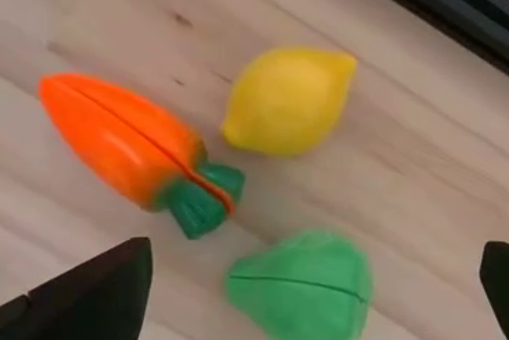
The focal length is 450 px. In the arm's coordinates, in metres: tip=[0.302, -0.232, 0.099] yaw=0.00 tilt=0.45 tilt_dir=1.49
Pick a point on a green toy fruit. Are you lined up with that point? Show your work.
Green toy fruit: pixel (298, 285)
Going straight down, the gripper lands at: (289, 246)
Error right in the picture: about 0.003 m
Error up in the picture: about -0.014 m
Picture right, in the arm's axes = (cos(yaw), sin(yaw)) = (cos(0.00), sin(0.00)) = (1.000, 0.000)
Picture up, in the arm's axes = (-sin(yaw), cos(yaw)) = (0.000, 1.000)
Move = error right * picture right + error up * picture up = 0.003 * (1.000, 0.000) + (-0.014) * (0.000, 1.000) = (0.003, -0.014) m
New position = tip + move = (0.302, -0.232) + (0.003, -0.014) = (0.305, -0.246) m
Distance to move = sqrt(0.003^2 + (-0.014)^2) = 0.014 m
Lined up (within 0.02 m)? 0.014 < 0.02, so yes
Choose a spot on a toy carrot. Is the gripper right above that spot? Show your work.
Toy carrot: pixel (142, 150)
Going straight down, the gripper lands at: (289, 246)
Error right in the picture: about -0.057 m
Error up in the picture: about 0.037 m
Picture right, in the arm's axes = (cos(yaw), sin(yaw)) = (cos(0.00), sin(0.00)) = (1.000, 0.000)
Picture up, in the arm's axes = (-sin(yaw), cos(yaw)) = (0.000, 1.000)
Move = error right * picture right + error up * picture up = -0.057 * (1.000, 0.000) + 0.037 * (0.000, 1.000) = (-0.057, 0.037) m
New position = tip + move = (0.302, -0.232) + (-0.057, 0.037) = (0.245, -0.195) m
Distance to move = sqrt((-0.057)^2 + 0.037^2) = 0.068 m
Lined up (within 0.02 m)? 0.068 >= 0.02, so no
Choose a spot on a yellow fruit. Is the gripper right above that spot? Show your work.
Yellow fruit: pixel (290, 88)
Going straight down, the gripper lands at: (289, 246)
Error right in the picture: about -0.001 m
Error up in the picture: about 0.062 m
Picture right, in the arm's axes = (cos(yaw), sin(yaw)) = (cos(0.00), sin(0.00)) = (1.000, 0.000)
Picture up, in the arm's axes = (-sin(yaw), cos(yaw)) = (0.000, 1.000)
Move = error right * picture right + error up * picture up = -0.001 * (1.000, 0.000) + 0.062 * (0.000, 1.000) = (-0.001, 0.062) m
New position = tip + move = (0.302, -0.232) + (-0.001, 0.062) = (0.301, -0.170) m
Distance to move = sqrt((-0.001)^2 + 0.062^2) = 0.062 m
Lined up (within 0.02 m)? 0.062 >= 0.02, so no
